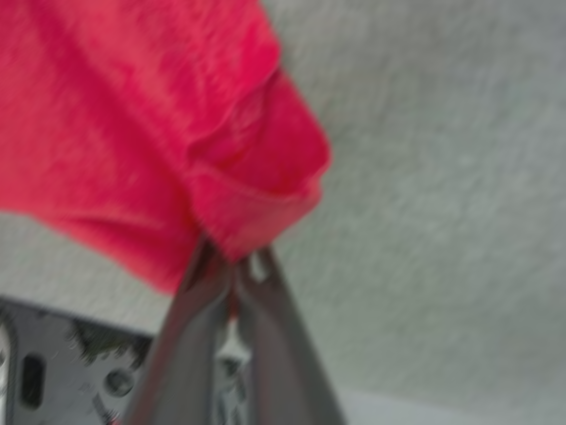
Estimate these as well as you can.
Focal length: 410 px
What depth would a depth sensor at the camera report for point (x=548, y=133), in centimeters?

11.0 cm.

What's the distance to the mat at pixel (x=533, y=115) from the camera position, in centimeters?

10.8 cm.

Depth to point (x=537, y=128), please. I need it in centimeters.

10.9 cm.

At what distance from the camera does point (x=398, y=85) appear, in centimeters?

10.4 cm.

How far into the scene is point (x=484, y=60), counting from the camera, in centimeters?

10.2 cm.

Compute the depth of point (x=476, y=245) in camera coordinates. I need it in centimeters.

11.9 cm.

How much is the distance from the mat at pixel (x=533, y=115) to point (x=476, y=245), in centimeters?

3.6 cm.

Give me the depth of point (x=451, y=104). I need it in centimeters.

10.6 cm.

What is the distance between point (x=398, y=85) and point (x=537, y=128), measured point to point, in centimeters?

3.7 cm.

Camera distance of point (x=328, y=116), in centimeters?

10.7 cm.

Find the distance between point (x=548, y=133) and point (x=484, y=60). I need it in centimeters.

2.6 cm.

